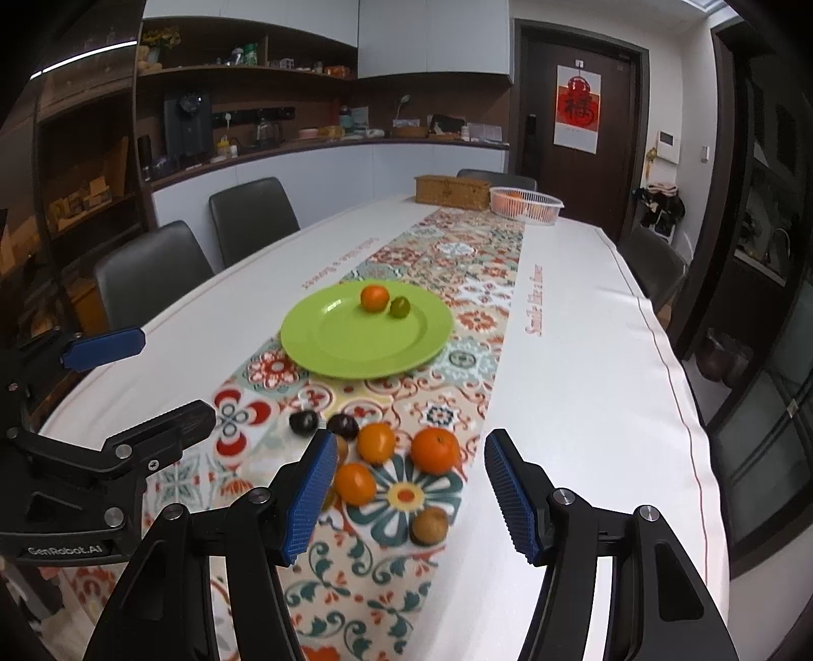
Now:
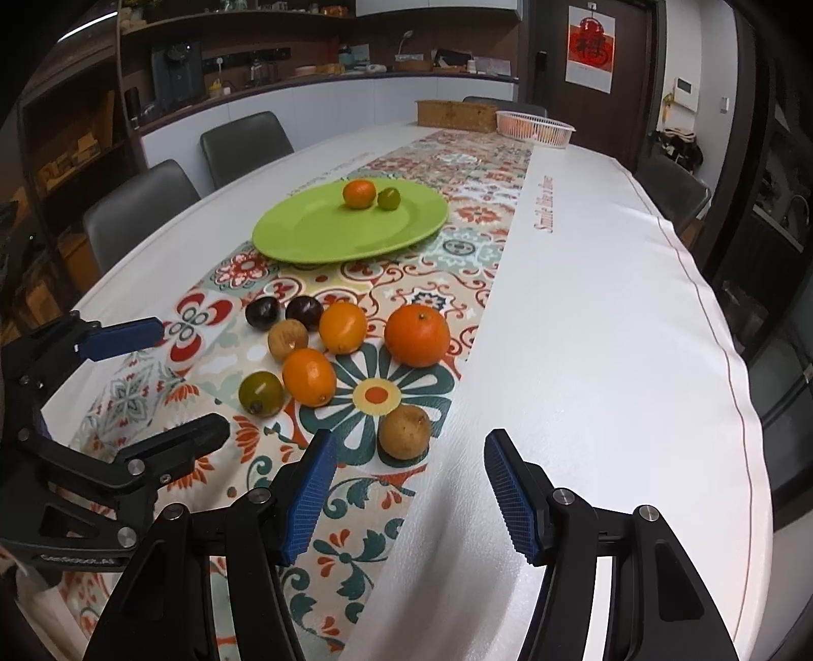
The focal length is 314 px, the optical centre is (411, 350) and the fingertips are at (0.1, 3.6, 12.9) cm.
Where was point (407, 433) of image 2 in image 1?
[434, 527]
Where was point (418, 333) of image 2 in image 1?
[437, 452]
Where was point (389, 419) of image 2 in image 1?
[421, 518]
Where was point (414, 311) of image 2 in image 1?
[433, 434]
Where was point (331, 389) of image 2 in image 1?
[373, 493]
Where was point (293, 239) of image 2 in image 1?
[318, 346]
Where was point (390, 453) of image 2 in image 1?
[420, 539]
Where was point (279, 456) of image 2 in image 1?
[334, 542]
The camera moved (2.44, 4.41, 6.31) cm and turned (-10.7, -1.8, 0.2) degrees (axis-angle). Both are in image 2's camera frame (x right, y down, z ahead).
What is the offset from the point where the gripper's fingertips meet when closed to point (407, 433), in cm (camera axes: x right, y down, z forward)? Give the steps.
Same point in image 1: (434, 527)
Lens distortion: too large to triangulate
Depth by eye ≈ 14.5 cm
Right of the camera = (x - centre x) · depth / focal length = (407 - 411) · 14.5 / 314 = -0.2 cm
Down from the camera = (y - centre y) · depth / focal length = (433 - 350) · 14.5 / 314 = 3.8 cm
Offset = (right, down, depth) - fingertips = (-0.2, 3.8, 14.5) - (0.1, 3.6, 12.9) = (-0.3, 0.2, 1.6) cm
Between the fingers? maybe
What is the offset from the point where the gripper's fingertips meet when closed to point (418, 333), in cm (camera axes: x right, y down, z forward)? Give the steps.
Same point in image 1: (437, 452)
Lens distortion: too large to triangulate
Depth by eye ≈ 18.0 cm
Right of the camera = (x - centre x) · depth / focal length = (418 - 411) · 18.0 / 314 = 0.4 cm
Down from the camera = (y - centre y) · depth / focal length = (333 - 350) · 18.0 / 314 = -1.0 cm
Offset = (right, down, depth) - fingertips = (0.4, -1.0, 18.0) - (0.1, 3.6, 12.9) = (0.3, -4.6, 5.1) cm
Between the fingers? no
